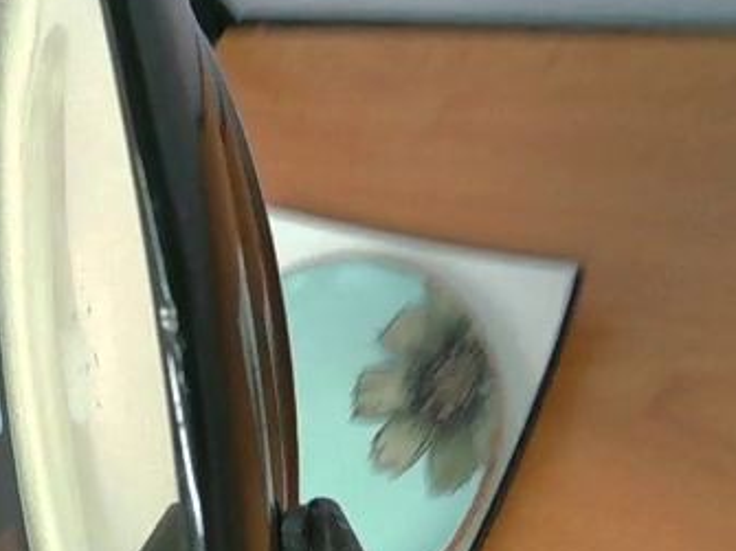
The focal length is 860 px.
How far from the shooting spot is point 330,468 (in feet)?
1.353

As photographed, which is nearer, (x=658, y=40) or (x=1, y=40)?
(x=1, y=40)

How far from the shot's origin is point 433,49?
1.857 feet

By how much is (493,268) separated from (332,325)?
0.088m

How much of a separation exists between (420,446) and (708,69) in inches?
9.67

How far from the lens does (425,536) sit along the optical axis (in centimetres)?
37.4

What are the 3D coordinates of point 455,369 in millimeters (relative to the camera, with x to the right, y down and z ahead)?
(39, 43, 403)

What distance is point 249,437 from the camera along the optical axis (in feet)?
0.233

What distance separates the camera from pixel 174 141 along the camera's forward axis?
69mm

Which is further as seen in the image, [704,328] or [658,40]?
[658,40]

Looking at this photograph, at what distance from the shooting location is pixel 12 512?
0.201 meters

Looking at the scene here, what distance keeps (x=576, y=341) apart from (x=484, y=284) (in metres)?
0.049

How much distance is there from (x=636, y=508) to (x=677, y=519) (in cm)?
1.6

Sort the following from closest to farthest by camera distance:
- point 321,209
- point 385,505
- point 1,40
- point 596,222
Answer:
point 1,40 → point 385,505 → point 596,222 → point 321,209

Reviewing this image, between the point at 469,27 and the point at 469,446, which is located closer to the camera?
the point at 469,446

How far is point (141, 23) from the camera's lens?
6.9 cm

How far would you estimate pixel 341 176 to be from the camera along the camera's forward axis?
54.3 centimetres

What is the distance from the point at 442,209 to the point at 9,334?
1.059 ft

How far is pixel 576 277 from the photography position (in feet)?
1.315

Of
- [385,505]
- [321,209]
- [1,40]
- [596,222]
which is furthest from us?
[321,209]

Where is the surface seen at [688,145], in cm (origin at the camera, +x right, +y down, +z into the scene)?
(15.5, -6.4, 44.3)

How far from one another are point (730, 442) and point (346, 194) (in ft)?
0.844

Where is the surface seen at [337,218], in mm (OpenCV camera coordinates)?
(-20, -35, 524)
